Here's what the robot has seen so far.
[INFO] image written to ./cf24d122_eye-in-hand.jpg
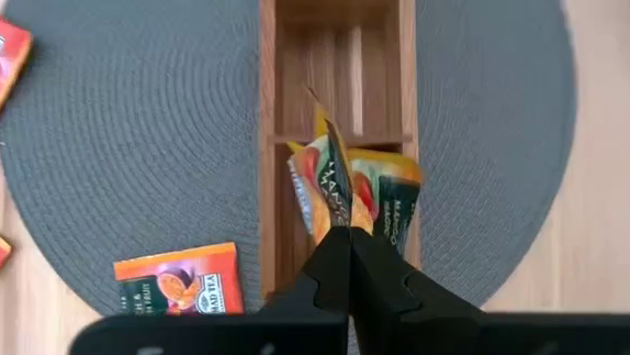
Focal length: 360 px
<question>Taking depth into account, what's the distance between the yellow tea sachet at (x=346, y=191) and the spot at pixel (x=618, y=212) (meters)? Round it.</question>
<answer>0.21 m.</answer>
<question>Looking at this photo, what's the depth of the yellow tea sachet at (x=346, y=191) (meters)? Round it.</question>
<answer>0.11 m.</answer>
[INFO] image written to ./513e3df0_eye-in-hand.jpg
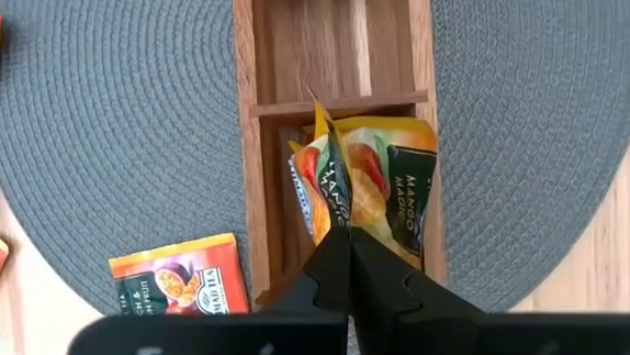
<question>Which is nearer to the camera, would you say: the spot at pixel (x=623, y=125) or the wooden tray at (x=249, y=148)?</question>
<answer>The wooden tray at (x=249, y=148).</answer>
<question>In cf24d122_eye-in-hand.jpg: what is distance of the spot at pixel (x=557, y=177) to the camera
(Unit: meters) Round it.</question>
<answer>0.22 m.</answer>
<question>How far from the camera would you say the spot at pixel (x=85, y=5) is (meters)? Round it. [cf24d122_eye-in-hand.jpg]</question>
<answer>0.23 m.</answer>
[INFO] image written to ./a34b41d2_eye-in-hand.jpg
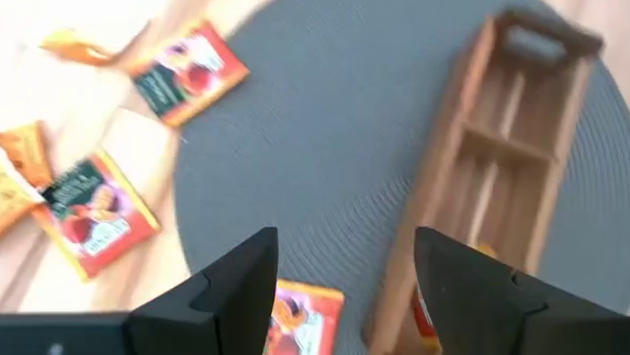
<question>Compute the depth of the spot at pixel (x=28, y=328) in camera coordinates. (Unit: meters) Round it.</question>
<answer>0.03 m.</answer>
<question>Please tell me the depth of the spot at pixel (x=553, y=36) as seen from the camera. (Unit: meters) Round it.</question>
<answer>0.23 m.</answer>
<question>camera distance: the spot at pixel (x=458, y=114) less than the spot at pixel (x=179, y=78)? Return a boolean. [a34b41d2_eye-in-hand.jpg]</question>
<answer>True</answer>
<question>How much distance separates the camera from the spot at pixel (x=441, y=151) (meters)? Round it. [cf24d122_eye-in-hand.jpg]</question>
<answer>0.22 m.</answer>
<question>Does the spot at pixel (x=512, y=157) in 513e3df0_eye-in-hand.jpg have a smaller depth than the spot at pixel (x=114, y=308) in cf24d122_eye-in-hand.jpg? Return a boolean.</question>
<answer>True</answer>
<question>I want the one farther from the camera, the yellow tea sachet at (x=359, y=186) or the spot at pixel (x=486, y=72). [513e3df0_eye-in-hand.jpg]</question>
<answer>The spot at pixel (x=486, y=72).</answer>
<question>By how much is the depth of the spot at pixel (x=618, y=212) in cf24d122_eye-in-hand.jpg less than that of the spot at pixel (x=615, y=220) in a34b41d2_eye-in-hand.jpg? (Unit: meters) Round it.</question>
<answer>0.06 m.</answer>
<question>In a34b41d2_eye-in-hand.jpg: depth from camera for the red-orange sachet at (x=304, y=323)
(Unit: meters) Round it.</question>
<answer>0.25 m.</answer>
